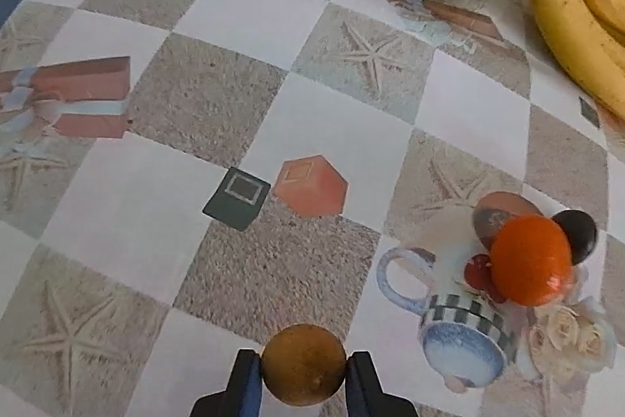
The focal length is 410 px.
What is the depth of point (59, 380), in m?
0.135
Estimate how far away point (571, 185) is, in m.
0.198
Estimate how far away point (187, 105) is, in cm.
17.7
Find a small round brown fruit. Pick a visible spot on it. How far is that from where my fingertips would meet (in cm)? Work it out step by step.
Where the fingertips would meet: at (297, 361), depth: about 13.1 cm
Small round brown fruit: at (304, 365), depth: about 11.4 cm
Forward = object depth - fingertip depth = 11.4 - 13.1 = -1.7 cm
Right of the fingertips: about 0.2 cm
Down from the fingertips: about -0.3 cm
Straight-line distance = sqrt(forward^2 + right^2 + down^2) = sqrt((-1.7)^2 + 0.2^2 + (-0.3)^2) = 1.7 cm
